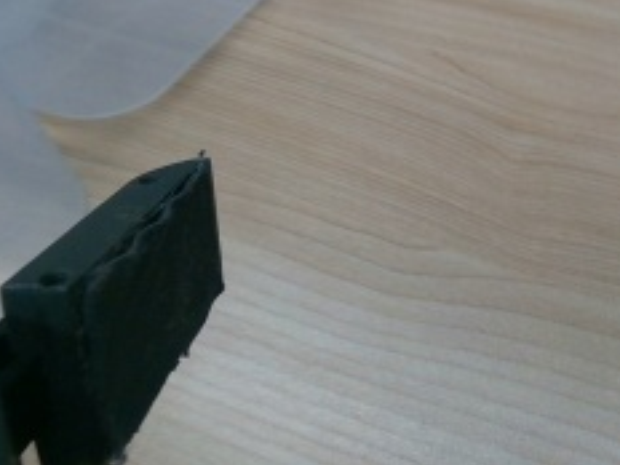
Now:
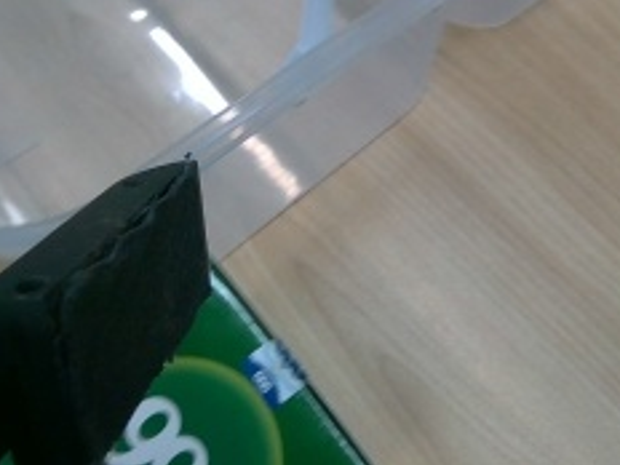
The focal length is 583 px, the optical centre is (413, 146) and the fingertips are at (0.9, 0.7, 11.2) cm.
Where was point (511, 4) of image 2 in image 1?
[163, 70]
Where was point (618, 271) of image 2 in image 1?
[399, 322]
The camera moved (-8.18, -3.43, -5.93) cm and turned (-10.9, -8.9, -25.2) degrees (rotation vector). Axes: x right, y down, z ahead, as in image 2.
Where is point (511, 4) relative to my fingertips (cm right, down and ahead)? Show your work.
Same point in image 1: (163, 70)
Lens distortion: small
With the camera's turn undone = (163, 70) rotated by (10.9, 8.9, 25.2) degrees = (330, -120)
Shift in x = 330 − 511 = -181 px
Pixels from centre = 330 − 413 = -83 px
Depth = (focal length × move right − pixels from centre × move ahead) / shift = (583 × (-8.18) − (-83) × (-5.93)) / (-181) = (-4768.94 − 492.19) / (-181) = -5261.13 / (-181) = 29.1 cm
Right of the camera = (x − centre x) × depth / focal length = (511 − 413) × 29.1 / 583 = 4.9 cm
Down from the camera = (y − centre y) × depth / focal length = (4 − 146) × 29.1 / 583 = -7.1 cm
From the fingertips = (right, down, depth) − fingertips = (4.9, -7.1, 29.1) − (0.9, 0.7, 11.2) = (4.0, -7.8, 17.9) cm
Between the fingers? no
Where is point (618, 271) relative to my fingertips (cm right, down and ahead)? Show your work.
Same point in image 1: (399, 322)
Lens distortion: small
With the camera's turn undone = (399, 322) rotated by (10.9, 8.9, 25.2) degrees = (439, 207)
Shift in x = 439 − 618 = -179 px
Pixels from centre = 439 − 413 = 26 px
Depth = (focal length × move right − pixels from centre × move ahead) / shift = (583 × (-8.18) − 26 × (-5.93)) / (-179) = (-4768.94 − (-154.18)) / (-179) = -4614.76 / (-179) = 25.8 cm
Right of the camera = (x − centre x) × depth / focal length = (618 − 413) × 25.8 / 583 = 9.1 cm
Down from the camera = (y − centre y) × depth / focal length = (271 − 146) × 25.8 / 583 = 5.5 cm
From the fingertips = (right, down, depth) − fingertips = (9.1, 5.5, 25.8) − (0.9, 0.7, 11.2) = (8.2, 4.8, 14.6) cm
Between the fingers? no
